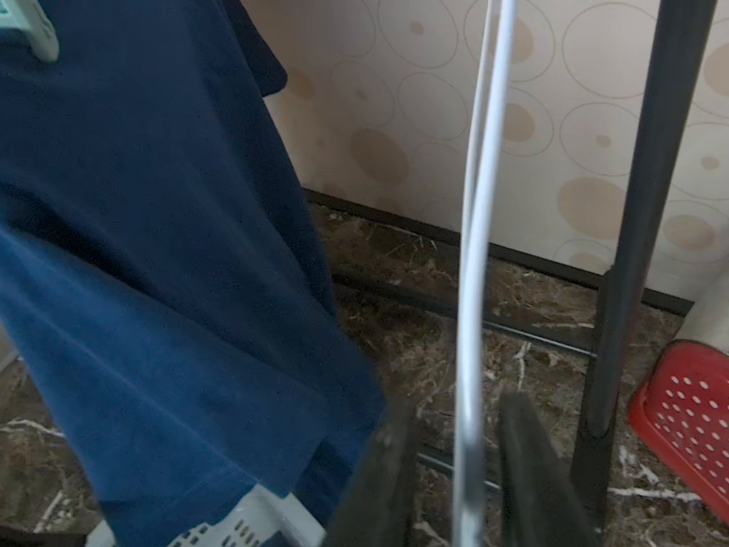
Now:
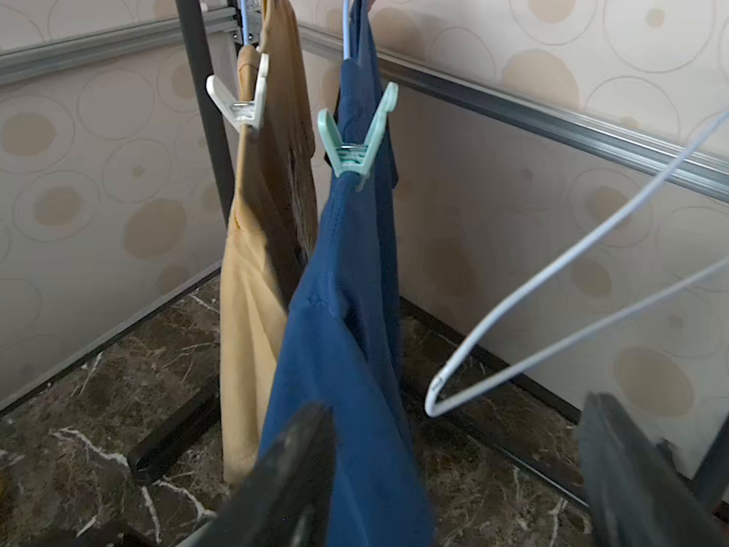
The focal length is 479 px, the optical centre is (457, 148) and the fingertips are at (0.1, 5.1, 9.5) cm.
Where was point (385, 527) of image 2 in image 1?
[233, 436]
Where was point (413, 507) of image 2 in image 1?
[261, 407]
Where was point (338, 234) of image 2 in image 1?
out of view
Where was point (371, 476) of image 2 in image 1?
[190, 391]
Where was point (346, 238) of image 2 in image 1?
out of view
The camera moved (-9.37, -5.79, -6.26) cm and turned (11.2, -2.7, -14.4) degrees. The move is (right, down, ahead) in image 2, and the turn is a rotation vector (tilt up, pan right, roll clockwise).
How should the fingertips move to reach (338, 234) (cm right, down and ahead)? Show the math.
Match in image 1: out of view, so can't triangulate
Estimated depth ≈ 23.7 cm
Right of the camera ≈ -5.9 cm
Down from the camera ≈ 4.0 cm
From the fingertips = (right, down, depth) - fingertips = (-5.9, 4.0, 23.7) - (0.1, 5.1, 9.5) = (-6.0, -1.1, 14.2) cm
Is that point where the fingertips would close? no
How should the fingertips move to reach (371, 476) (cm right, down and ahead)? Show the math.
Match in image 1: (190, 391)
Lens distortion: small
With the camera's turn undone = (190, 391) rotated by (-11.2, 2.7, 14.4) degrees = (123, 430)
Shift in x = 123 - 371 = -248 px
Pixels from centre = 123 - 457 = -334 px
Depth = (focal length × move right - pixels from centre × move ahead) / shift = (479 × (-9.37) - (-334) × (-6.26)) / (-248) = (-4488.23 - 2090.84) / (-248) = -6579.07 / (-248) = 26.5 cm
Right of the camera ≈ -4.7 cm
Down from the camera ≈ 17.0 cm
From the fingertips = (right, down, depth) - fingertips = (-4.7, 17.0, 26.5) - (0.1, 5.1, 9.5) = (-4.8, 11.9, 17.0) cm
Is that point where the fingertips would close? no
